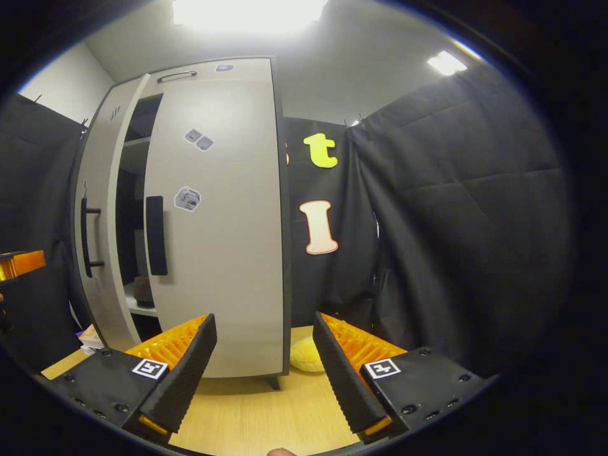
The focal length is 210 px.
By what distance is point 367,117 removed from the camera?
1.133 m

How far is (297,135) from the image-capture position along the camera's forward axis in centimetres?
121.5

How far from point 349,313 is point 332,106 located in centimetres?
162.3

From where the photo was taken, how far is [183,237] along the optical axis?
0.321 m

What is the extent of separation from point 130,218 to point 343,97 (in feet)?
5.389

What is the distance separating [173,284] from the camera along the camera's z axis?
0.310 meters

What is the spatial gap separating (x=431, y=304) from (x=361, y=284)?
493 millimetres

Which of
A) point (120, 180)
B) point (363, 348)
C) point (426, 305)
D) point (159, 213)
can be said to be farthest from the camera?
point (426, 305)

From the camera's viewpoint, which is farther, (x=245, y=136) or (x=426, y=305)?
(x=426, y=305)

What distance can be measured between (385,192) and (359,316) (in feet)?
2.713

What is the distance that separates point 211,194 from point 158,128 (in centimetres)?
23.3

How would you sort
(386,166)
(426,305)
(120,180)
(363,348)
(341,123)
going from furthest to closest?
(341,123), (386,166), (426,305), (120,180), (363,348)

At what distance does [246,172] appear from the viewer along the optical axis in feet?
1.198

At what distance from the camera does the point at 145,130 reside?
496 mm

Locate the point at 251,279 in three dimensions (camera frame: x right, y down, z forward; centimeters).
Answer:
(-9.7, 11.2, 36.5)

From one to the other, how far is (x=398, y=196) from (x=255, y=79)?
2.853ft

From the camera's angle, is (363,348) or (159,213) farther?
(159,213)

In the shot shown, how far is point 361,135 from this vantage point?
3.973 feet

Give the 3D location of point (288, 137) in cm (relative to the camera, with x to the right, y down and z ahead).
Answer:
(-7.7, -66.2, 119.6)

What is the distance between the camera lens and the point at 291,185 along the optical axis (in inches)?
45.08

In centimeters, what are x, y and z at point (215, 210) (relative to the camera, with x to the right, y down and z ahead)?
(-16.0, -3.7, 34.5)

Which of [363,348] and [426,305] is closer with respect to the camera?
[363,348]

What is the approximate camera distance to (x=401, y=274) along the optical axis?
917 millimetres
